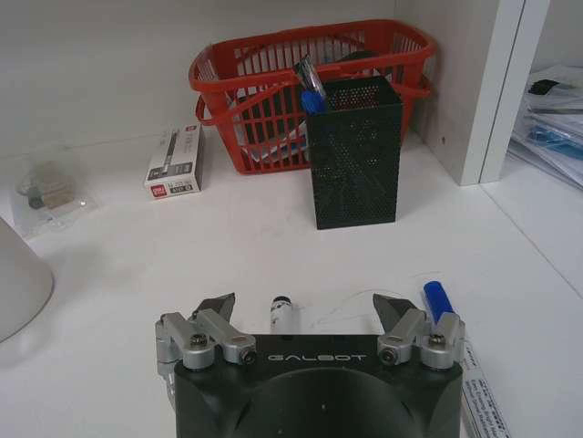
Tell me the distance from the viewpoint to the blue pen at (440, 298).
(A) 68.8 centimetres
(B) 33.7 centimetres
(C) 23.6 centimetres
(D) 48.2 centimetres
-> (C) 23.6 centimetres
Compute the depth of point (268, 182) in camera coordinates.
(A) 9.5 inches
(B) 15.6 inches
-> (B) 15.6 inches
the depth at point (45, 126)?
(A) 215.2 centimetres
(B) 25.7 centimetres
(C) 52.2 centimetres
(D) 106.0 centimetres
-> (C) 52.2 centimetres
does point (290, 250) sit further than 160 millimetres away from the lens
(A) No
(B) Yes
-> (B) Yes
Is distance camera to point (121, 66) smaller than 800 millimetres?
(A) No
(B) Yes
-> (B) Yes
